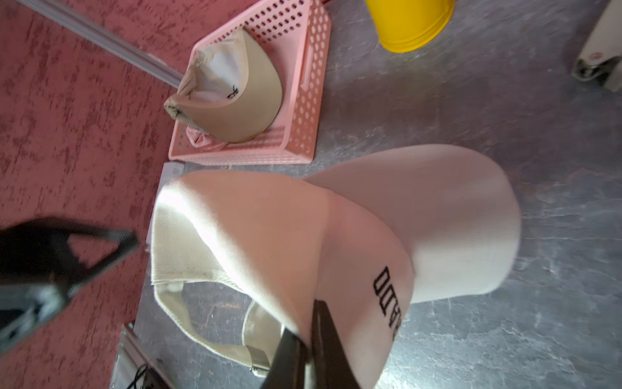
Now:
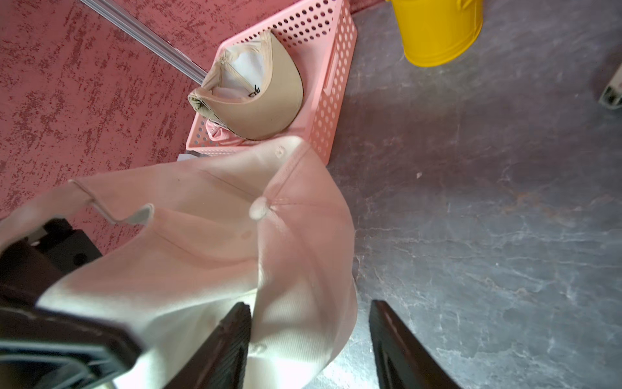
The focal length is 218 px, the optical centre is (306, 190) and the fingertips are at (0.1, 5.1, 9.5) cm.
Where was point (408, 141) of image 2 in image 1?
[389, 130]
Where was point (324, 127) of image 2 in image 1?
[304, 124]
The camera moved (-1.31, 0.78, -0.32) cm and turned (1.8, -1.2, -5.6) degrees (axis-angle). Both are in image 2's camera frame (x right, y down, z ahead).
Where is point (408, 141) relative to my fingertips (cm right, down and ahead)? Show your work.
Same point in image 1: (389, 130)
Lens distortion: small
Corrected for the turn = (389, 130) rotated by (-1.8, 1.2, 5.6) degrees = (399, 145)
Parallax in x = 399 - 408 = -9 px, too small to triangulate
Depth by eye: about 28.9 cm
Right of the camera: about 13.4 cm
Down from the camera: about -6.0 cm
Offset = (right, down, depth) - fingertips = (13.4, -6.0, 28.9) - (0.1, 5.1, 9.5) = (13.3, -11.1, 19.4) cm
If I closed now, would that point be between the fingertips? no
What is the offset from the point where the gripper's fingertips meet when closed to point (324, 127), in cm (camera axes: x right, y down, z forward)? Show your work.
Same point in image 1: (304, 124)
Lens distortion: small
Corrected for the turn = (304, 124) rotated by (-1.8, 1.2, 5.6) degrees = (315, 132)
Parallax in x = 315 - 324 = -9 px, too small to triangulate
Depth by eye: about 32.6 cm
Right of the camera: about 2.6 cm
Down from the camera: about -8.7 cm
Offset = (right, down, depth) - fingertips = (2.6, -8.7, 32.6) - (0.1, 5.1, 9.5) = (2.5, -13.8, 23.1) cm
If I closed now, would that point be between the fingertips? no
